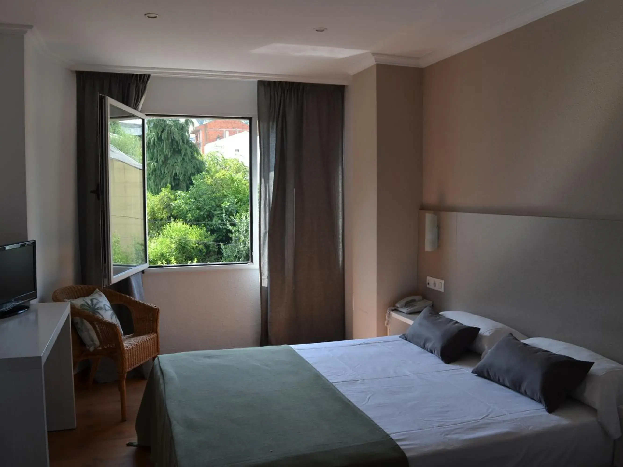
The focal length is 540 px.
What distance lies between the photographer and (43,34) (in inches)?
142

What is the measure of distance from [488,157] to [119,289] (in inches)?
123

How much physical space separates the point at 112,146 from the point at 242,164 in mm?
1375

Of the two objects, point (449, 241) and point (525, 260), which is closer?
point (525, 260)

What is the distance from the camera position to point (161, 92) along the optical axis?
477 cm

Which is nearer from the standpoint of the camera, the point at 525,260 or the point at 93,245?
the point at 525,260

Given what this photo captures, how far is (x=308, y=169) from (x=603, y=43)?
270cm

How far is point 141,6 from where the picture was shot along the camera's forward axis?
304 centimetres

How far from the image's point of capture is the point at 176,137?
5.00m

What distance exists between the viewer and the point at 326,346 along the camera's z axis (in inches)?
138

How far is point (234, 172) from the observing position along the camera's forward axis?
515 cm

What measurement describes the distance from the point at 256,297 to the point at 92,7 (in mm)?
2837

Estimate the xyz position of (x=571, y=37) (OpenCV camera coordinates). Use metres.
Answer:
(1.39, -1.05, 2.89)

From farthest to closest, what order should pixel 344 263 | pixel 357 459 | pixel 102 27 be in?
pixel 344 263 > pixel 102 27 > pixel 357 459

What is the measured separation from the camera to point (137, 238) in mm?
4573

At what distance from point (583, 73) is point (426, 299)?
2018 mm

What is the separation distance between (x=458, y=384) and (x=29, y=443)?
2.04 meters

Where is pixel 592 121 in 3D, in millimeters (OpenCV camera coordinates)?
(1439, -574, 2771)

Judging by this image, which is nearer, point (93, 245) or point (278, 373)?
point (278, 373)

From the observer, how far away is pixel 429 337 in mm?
3362

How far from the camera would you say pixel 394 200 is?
4.24 metres

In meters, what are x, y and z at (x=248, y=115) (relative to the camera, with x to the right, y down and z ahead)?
(-0.57, -1.07, 4.96)

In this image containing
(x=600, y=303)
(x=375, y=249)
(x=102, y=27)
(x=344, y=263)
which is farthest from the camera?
(x=344, y=263)
